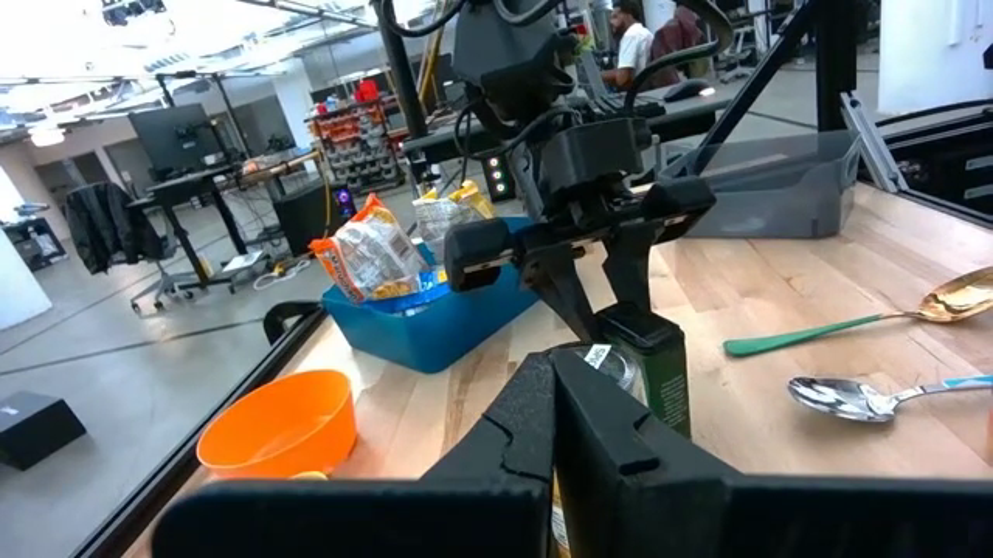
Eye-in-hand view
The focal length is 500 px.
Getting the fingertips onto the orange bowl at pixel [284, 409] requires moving 20 cm to the left, 20 cm down and 28 cm forward.
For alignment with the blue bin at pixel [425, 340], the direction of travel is left.
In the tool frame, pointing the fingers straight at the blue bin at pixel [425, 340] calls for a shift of 8 cm to the left and 15 cm down.
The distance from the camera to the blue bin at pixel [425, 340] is 47 cm.
